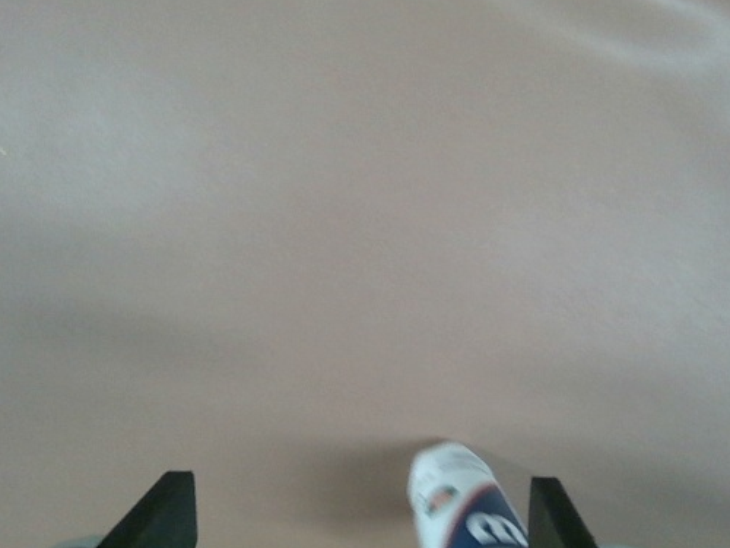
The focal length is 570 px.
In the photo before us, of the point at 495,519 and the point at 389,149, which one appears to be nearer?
the point at 495,519

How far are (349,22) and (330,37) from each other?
0.021m

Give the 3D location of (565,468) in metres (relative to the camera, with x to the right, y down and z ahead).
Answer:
(0.187, 0.181, 0.509)

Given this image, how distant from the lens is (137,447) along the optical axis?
51.1 cm

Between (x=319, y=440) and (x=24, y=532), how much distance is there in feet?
0.905

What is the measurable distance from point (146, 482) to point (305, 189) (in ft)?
0.981

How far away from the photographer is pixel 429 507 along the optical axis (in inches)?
15.71

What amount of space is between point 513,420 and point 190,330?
0.989 feet

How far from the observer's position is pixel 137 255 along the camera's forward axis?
1.659 ft

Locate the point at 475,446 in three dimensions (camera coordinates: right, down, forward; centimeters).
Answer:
(10.1, 15.8, 50.9)

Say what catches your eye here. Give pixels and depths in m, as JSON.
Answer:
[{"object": "wrinkle", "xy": [685, 41], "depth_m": 0.497}]

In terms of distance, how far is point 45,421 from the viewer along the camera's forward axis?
1.675 ft

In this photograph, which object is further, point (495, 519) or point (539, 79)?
point (539, 79)

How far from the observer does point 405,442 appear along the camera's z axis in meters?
0.509

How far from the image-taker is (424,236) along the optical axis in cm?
50.4

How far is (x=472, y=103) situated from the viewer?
0.500 meters

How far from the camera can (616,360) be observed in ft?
1.661
